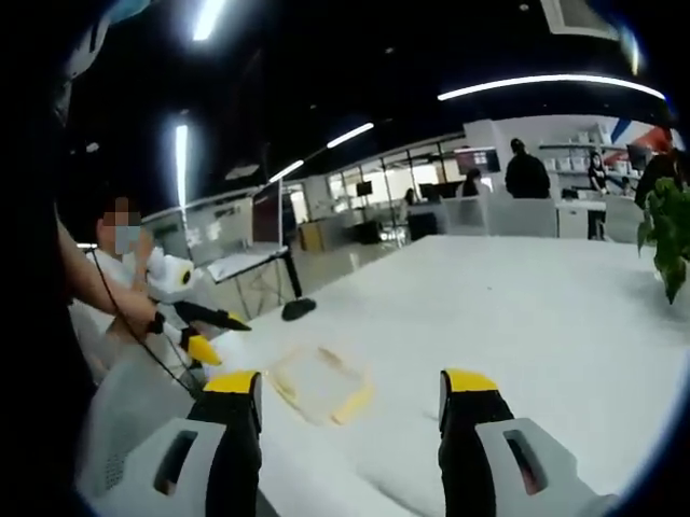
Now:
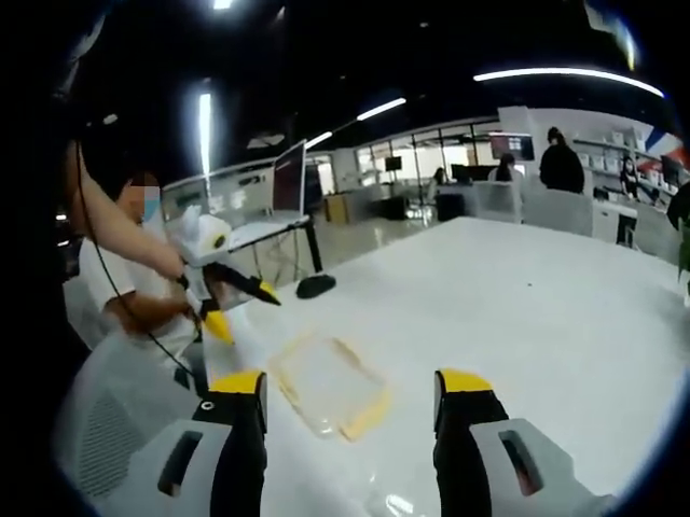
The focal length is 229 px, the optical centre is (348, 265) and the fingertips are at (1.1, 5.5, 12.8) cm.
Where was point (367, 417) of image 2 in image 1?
[353, 406]
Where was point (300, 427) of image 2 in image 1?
[297, 418]
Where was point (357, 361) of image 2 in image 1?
[341, 364]
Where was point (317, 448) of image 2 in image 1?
[313, 433]
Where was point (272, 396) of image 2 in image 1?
[266, 394]
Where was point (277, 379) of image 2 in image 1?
[274, 383]
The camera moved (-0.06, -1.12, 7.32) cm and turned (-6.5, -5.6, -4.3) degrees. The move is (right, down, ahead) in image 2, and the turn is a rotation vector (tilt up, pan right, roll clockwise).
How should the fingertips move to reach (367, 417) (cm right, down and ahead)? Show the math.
Same point in image 1: (353, 406)
Lens distortion: too large to triangulate
Depth by eye: about 21.6 cm
Right of the camera: about 2.0 cm
Down from the camera: about 17.1 cm
Offset = (right, down, depth) - fingertips = (2.0, 17.1, 21.6) - (1.1, 5.5, 12.8) = (0.9, 11.6, 8.8) cm
Between the fingers? no
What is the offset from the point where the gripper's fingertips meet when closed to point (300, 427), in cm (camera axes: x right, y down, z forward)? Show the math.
Same point in image 1: (297, 418)
Lens distortion: noticeable, but triangulation still works here
Corrected for the turn = (297, 418) rotated by (6.5, 5.6, 4.3) degrees = (313, 378)
Shift in y = 378 - 427 = -49 px
Pixels from centre = 378 - 265 = 113 px
Depth = (focal length * move down - pixels from centre * move ahead) / shift = (229 * (-1.12) - 113 * 7.32) / (-49) = (-256.48 - 827.16) / (-49) = -1083.64 / (-49) = 22.1 cm
Right of the camera: about -5.8 cm
Down from the camera: about 19.5 cm
Offset = (right, down, depth) - fingertips = (-5.8, 19.5, 22.1) - (1.1, 5.5, 12.8) = (-6.9, 14.0, 9.3) cm
Between the fingers? no
